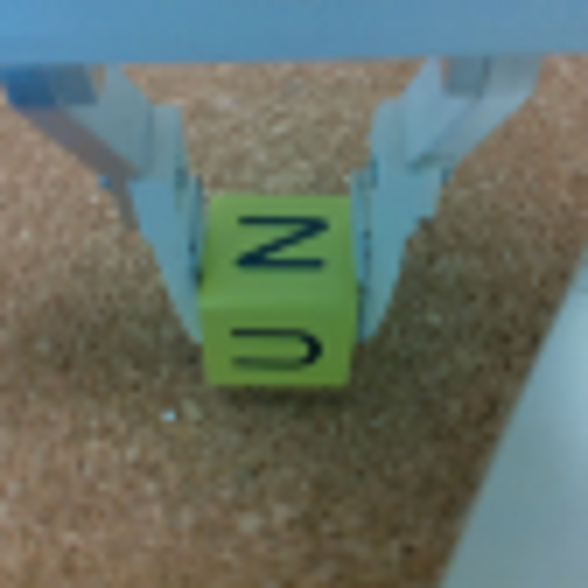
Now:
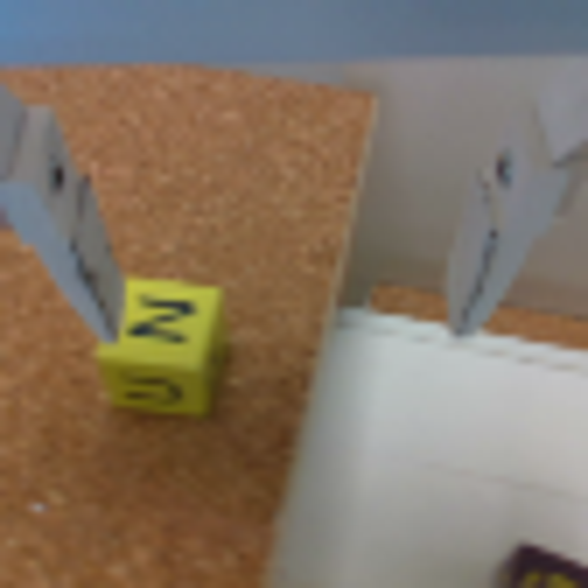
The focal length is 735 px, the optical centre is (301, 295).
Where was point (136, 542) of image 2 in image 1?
[277, 492]
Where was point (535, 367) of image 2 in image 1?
out of view
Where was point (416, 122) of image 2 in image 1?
out of view
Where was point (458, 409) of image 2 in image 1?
out of view
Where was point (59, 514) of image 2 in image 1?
[193, 431]
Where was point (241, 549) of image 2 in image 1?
[411, 540]
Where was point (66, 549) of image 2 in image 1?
[193, 477]
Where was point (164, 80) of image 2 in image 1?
out of view
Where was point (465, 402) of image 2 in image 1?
out of view
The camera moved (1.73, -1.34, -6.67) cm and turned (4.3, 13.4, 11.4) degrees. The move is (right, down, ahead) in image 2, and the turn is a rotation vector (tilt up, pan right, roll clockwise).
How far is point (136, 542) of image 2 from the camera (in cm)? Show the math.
In image 1: (277, 492)
Lens distortion: small
With the camera's turn undone = (277, 492) rotated by (-4.3, -13.4, -11.4) degrees = (147, 578)
Disparity in y = 578 - 542 = 36 px
Pixels from centre = 578 - 295 = 283 px
Depth = (focal length · move down - pixels from centre · move ahead) / disparity = (735 · (-1.34) - 283 · (-6.67)) / 36 = (-984.9 - (-1887.61)) / 36 = 902.71 / 36 = 25.1 cm
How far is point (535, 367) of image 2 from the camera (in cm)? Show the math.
In image 1: out of view, so can't triangulate
Estimated depth ≈ 41.3 cm
